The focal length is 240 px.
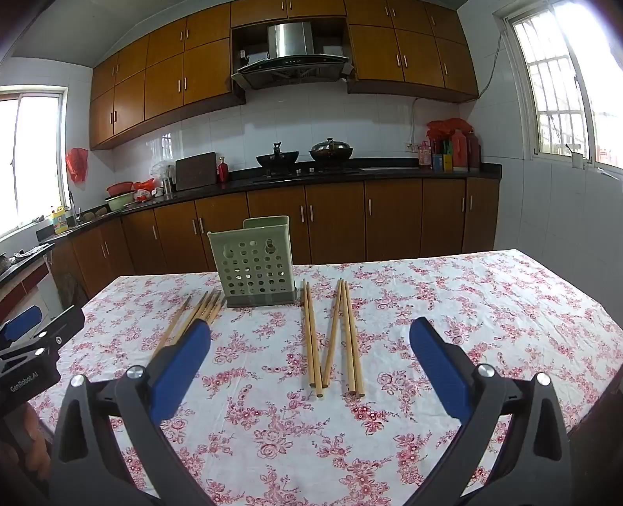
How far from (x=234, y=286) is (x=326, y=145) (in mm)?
1449

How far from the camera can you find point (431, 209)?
1.522 meters

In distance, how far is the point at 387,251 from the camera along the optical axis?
163.8cm

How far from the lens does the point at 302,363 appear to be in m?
0.281

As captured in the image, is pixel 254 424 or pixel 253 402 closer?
pixel 254 424

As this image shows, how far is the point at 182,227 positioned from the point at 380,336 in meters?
1.630

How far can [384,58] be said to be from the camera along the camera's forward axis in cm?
130.4

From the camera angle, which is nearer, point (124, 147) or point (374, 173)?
point (374, 173)

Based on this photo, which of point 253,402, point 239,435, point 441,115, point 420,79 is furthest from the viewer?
point 441,115

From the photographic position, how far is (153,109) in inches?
54.79

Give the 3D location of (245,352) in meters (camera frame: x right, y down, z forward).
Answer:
(-0.090, 0.137, 0.302)

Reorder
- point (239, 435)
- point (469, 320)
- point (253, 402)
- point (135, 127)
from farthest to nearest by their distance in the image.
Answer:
point (135, 127), point (469, 320), point (253, 402), point (239, 435)

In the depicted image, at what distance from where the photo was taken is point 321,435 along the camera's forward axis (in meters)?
0.184

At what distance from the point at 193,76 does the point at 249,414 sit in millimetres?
2079

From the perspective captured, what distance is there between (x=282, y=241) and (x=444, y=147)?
205.5 centimetres

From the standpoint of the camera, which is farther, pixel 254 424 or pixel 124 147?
pixel 124 147

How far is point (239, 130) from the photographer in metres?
1.841

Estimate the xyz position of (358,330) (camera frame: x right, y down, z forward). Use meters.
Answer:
(0.068, 0.113, 0.332)

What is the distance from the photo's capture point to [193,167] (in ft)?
6.163

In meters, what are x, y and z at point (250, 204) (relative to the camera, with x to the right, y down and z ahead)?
(-0.396, -0.318, 1.507)

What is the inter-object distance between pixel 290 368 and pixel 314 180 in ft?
4.359

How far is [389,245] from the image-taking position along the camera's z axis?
1.619 m

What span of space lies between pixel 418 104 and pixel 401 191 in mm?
1060
